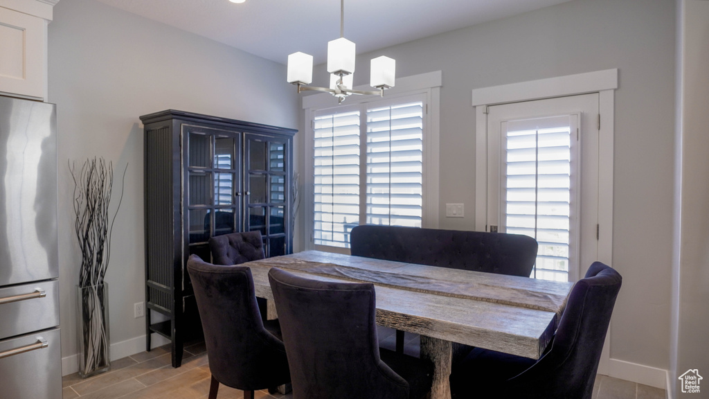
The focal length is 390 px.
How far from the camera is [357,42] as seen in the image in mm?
3537

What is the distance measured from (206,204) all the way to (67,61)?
1322 millimetres

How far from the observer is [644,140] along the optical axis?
8.29ft

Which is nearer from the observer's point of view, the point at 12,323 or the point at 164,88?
the point at 12,323

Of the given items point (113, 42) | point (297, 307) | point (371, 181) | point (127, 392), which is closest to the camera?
point (297, 307)

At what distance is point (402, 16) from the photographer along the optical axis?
3.01 metres

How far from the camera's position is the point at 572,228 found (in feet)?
8.98

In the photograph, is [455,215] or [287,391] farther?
[455,215]

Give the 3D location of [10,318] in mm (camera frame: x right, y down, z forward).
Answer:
(-1720, 598, 1951)

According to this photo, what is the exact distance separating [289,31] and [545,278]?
2.83 metres

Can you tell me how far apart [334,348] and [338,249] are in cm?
261

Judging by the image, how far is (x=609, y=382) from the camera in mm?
2555

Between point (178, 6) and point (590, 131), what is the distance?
3.07 meters

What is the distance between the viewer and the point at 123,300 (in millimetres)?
2996

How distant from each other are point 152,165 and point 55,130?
89 cm

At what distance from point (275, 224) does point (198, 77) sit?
4.77 ft

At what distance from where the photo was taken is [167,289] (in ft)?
9.34

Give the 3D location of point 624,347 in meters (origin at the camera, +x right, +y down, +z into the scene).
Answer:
(1.81, 0.99, 2.61)

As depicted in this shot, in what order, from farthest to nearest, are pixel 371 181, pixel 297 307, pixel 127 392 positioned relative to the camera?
pixel 371 181 → pixel 127 392 → pixel 297 307

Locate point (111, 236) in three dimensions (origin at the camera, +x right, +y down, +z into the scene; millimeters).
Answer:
(-1814, 276, 2906)

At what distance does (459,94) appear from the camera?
127 inches

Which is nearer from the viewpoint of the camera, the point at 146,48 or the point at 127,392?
the point at 127,392

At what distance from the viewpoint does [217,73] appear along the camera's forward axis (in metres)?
3.57
